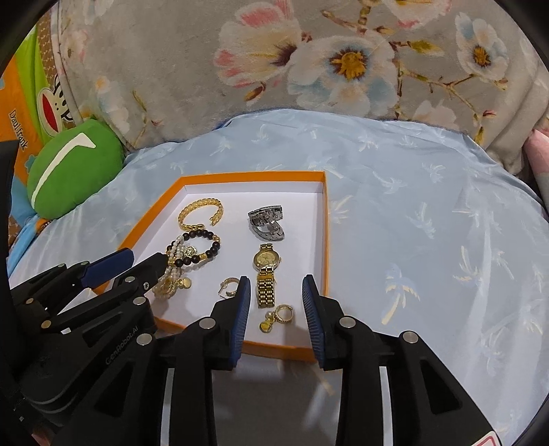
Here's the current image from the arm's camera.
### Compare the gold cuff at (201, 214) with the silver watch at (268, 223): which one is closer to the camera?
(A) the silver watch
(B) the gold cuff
(A)

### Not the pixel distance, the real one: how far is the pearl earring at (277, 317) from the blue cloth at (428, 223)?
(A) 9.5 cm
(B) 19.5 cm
(B)

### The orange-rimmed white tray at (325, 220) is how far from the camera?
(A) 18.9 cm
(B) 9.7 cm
(A)

